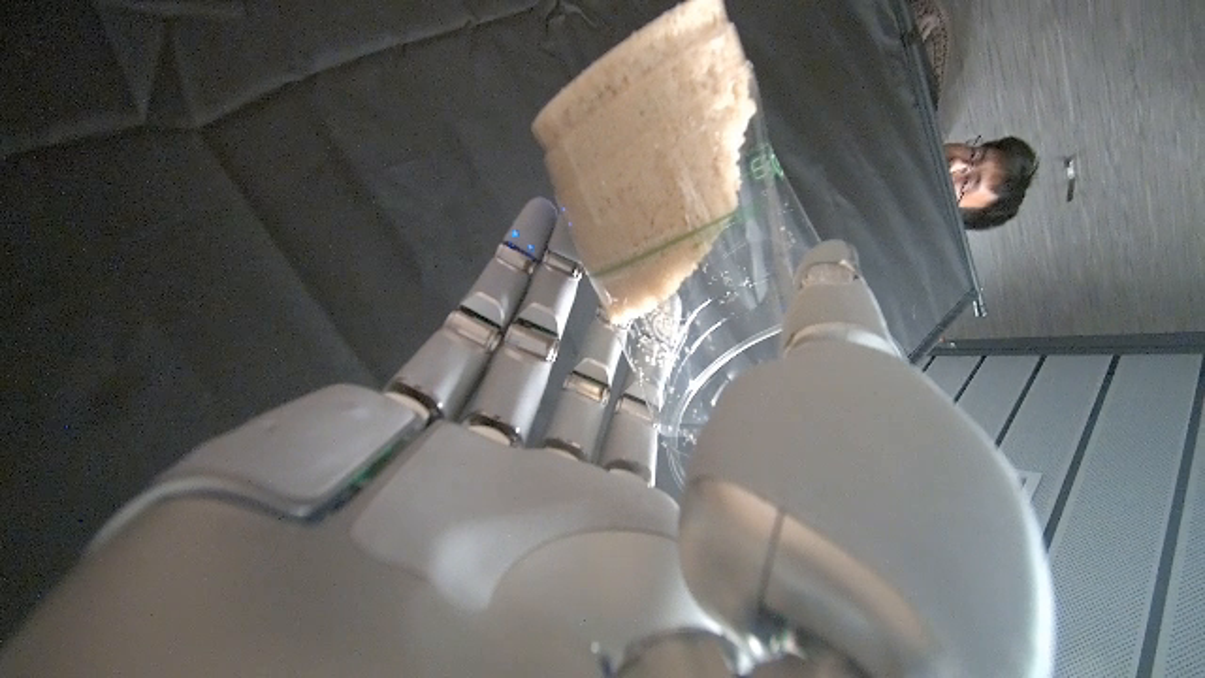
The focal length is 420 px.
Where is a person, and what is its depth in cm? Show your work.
Location: (980, 179)
Edge pixels: (989, 141), (1001, 225)
Size in the image = √((1001 - 989)² + (225 - 141)²) = 85 px
Real size ≈ 21.7 cm
Depth = focal length × real size / size in the image = 420 × 21.7 / 85 = 107.2 cm
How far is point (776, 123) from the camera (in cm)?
72.0
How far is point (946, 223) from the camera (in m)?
0.991
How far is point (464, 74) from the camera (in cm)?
47.8
